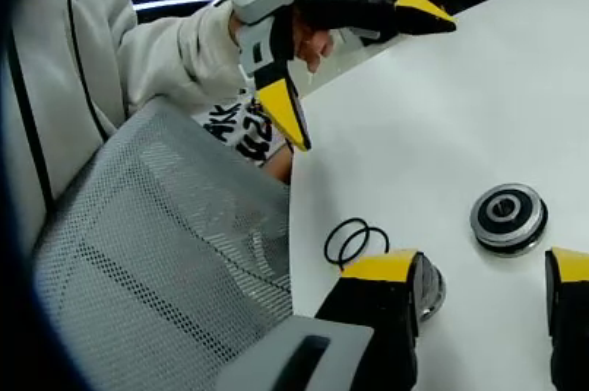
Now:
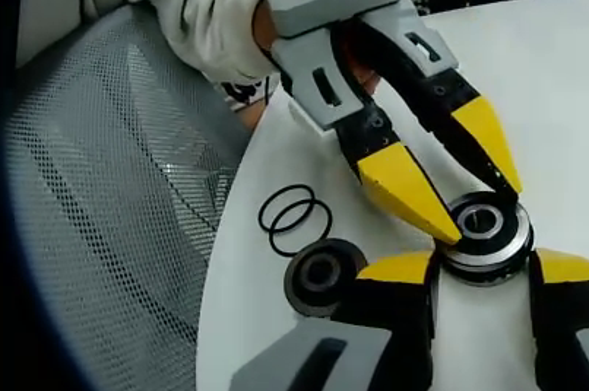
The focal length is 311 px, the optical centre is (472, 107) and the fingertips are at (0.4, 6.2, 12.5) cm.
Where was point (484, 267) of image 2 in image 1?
[510, 241]
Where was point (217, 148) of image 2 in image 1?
[251, 205]
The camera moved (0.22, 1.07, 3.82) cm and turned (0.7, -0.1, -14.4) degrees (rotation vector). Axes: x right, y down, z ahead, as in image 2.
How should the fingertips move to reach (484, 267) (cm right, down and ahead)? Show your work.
Same point in image 1: (510, 241)
Lens distortion: too large to triangulate
Depth by eye ≈ 10.8 cm
Right of the camera ≈ 0.5 cm
Down from the camera ≈ 6.2 cm
Offset = (right, down, depth) - fingertips = (0.5, 6.2, 10.8) - (0.4, 6.2, 12.5) = (0.1, 0.0, -1.7) cm
Is that point where the fingertips would close? yes
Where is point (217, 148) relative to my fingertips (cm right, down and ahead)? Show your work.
Same point in image 1: (251, 205)
Lens distortion: too large to triangulate
Depth by eye ≈ 21.0 cm
Right of the camera ≈ -23.3 cm
Down from the camera ≈ 3.7 cm
Offset = (right, down, depth) - fingertips = (-23.3, 3.7, 21.0) - (0.4, 6.2, 12.5) = (-23.7, -2.5, 8.5) cm
Is that point where the fingertips would close? no
